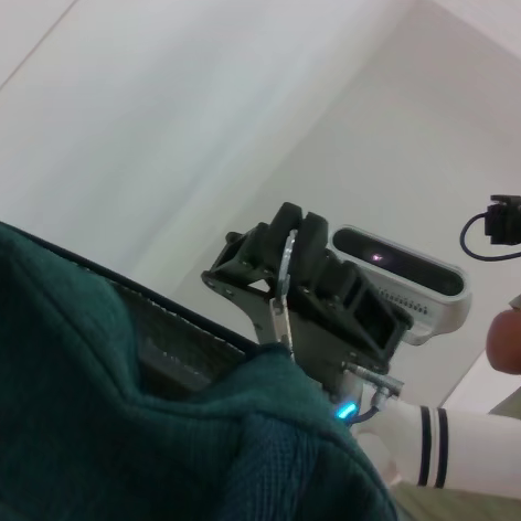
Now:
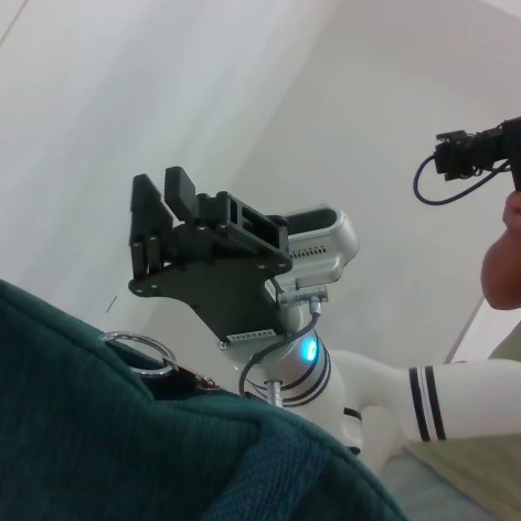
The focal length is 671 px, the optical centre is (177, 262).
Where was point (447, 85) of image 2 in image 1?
[479, 139]
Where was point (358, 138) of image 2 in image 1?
[382, 177]
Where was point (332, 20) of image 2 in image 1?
[375, 57]
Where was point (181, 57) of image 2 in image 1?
[224, 71]
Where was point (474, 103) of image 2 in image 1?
[502, 161]
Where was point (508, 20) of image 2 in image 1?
out of view
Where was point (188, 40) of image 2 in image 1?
[234, 54]
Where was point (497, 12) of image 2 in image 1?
out of view
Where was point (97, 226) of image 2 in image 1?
[114, 224]
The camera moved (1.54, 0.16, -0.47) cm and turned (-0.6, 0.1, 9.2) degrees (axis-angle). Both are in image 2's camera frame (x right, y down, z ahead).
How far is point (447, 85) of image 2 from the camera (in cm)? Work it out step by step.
In image 1: (479, 139)
Lens distortion: small
Without the rotation = (479, 139) rotated by (0.6, -0.1, -9.2) degrees = (454, 85)
Parallax in x = 454 - 447 = 7 px, too small to triangulate
Depth by eye ~ 166.2 cm
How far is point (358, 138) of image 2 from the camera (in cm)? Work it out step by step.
In image 1: (382, 177)
Lens distortion: small
Without the rotation = (382, 177) rotated by (0.6, -0.1, -9.2) degrees = (364, 138)
Parallax in x = 364 - 358 = 6 px, too small to triangulate
Depth by eye ~ 167.6 cm
